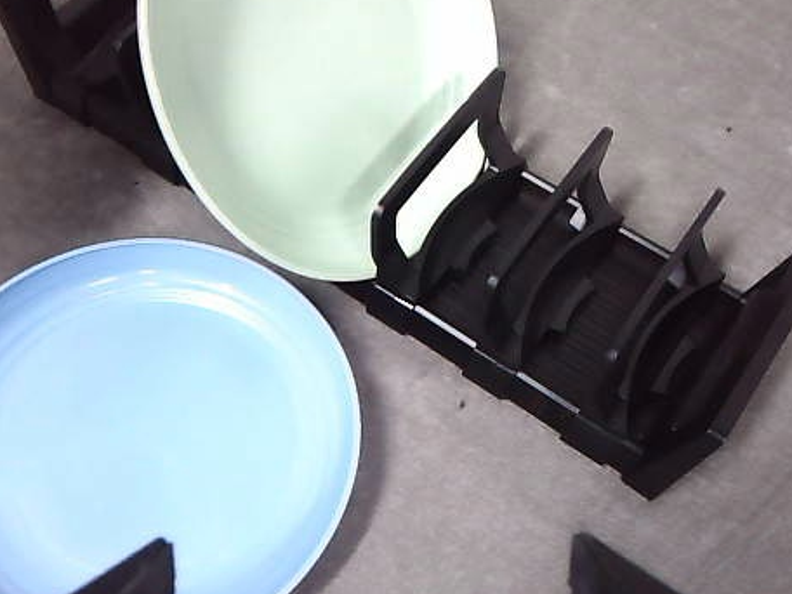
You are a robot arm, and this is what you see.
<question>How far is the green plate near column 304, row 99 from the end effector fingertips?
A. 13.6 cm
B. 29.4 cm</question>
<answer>B.</answer>
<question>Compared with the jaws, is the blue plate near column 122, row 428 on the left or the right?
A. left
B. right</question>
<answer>A.</answer>
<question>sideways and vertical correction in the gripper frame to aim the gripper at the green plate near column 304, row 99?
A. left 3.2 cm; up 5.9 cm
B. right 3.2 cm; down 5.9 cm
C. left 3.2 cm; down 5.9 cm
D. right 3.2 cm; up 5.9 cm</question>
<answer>A.</answer>
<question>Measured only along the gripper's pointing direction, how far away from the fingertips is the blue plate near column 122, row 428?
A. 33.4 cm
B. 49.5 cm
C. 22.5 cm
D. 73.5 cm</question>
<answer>C.</answer>
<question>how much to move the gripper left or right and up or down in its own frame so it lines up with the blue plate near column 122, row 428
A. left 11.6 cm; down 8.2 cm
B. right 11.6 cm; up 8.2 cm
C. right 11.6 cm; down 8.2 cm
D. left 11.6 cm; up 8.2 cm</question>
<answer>A.</answer>
